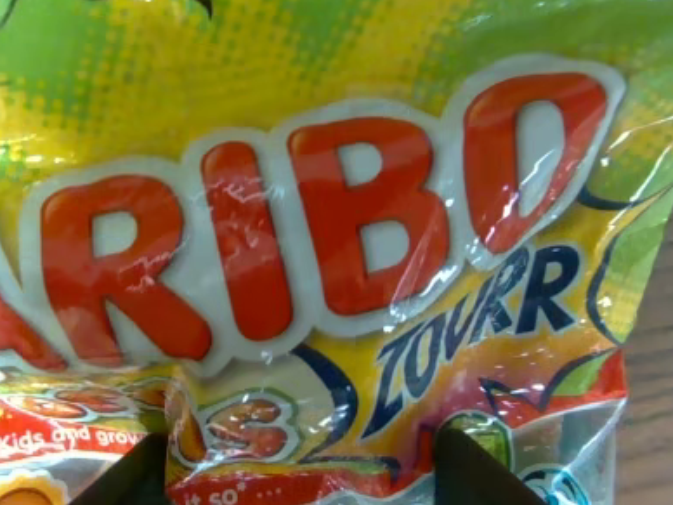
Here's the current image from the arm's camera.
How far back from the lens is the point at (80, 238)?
It's 0.062 m away.
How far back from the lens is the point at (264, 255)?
It's 0.064 m away.
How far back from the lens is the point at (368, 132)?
It's 0.063 m away.
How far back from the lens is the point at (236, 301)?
It's 0.065 m away.
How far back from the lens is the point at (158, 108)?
It's 0.062 m away.
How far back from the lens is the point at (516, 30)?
It's 0.068 m away.
